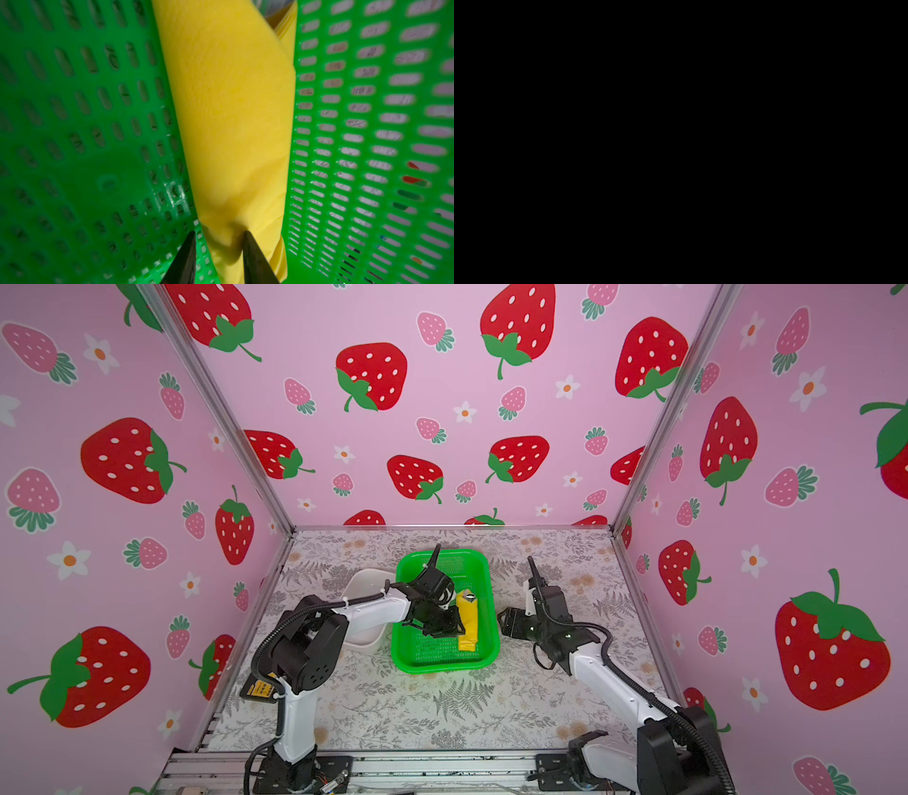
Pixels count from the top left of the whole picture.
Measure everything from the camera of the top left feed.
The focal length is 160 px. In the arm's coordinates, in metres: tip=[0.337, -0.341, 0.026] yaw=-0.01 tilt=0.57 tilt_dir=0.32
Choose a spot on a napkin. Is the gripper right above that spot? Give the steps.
Napkin: at (228, 110)
Where the gripper would land: (219, 241)
Error right in the image ≈ 0.000 m
Error up in the image ≈ 0.071 m
Image right, in the arm's axes = (cos(yaw), sin(yaw)) = (cos(-0.01), sin(-0.01)) = (1.000, -0.010)
Image up, in the arm's axes = (-sin(yaw), cos(yaw)) = (0.010, 1.000)
Move = error right * image right + error up * image up = 0.000 * (1.000, -0.010) + 0.071 * (0.010, 1.000) = (0.001, 0.071) m
New position = tip + move = (0.337, -0.341) + (0.001, 0.071) = (0.338, -0.270) m
Length of the move = sqrt(0.001^2 + 0.071^2) = 0.071 m
Lined up (within 0.02 m)? 0.071 >= 0.02, so no
